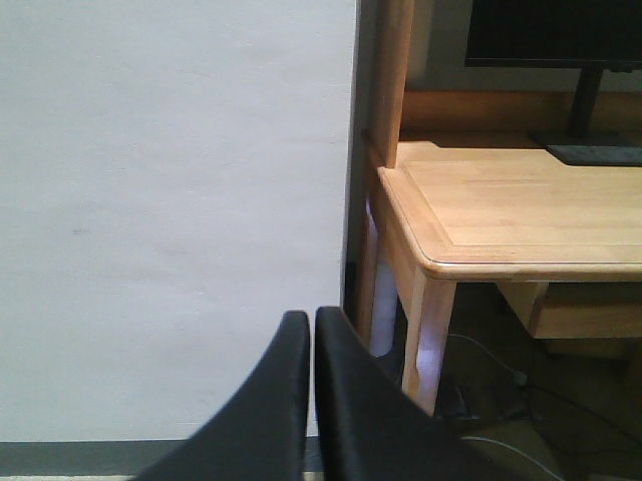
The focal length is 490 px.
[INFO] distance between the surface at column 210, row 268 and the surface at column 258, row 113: 29.1cm
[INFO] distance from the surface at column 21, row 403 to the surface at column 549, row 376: 131.7cm
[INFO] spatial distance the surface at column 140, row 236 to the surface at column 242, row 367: 33.1cm
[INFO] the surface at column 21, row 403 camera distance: 98.9cm
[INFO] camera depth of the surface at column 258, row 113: 76.1cm
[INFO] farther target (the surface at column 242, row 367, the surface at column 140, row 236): The surface at column 242, row 367
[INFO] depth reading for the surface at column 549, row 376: 141.6cm
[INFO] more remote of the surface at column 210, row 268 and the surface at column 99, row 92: The surface at column 210, row 268
